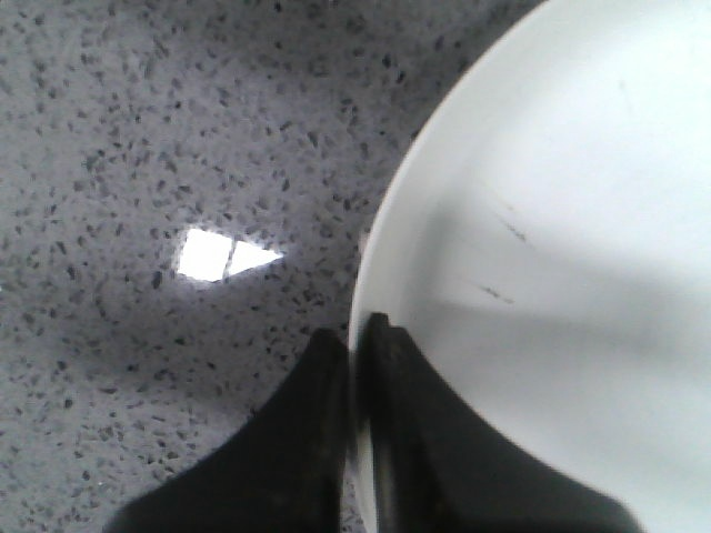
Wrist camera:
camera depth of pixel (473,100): 12.0 centimetres.
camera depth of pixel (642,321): 12.9 centimetres.
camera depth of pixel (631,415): 13.2 centimetres.
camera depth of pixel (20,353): 13.1 centimetres.
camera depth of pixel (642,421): 13.3 centimetres.
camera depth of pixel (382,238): 12.3 centimetres.
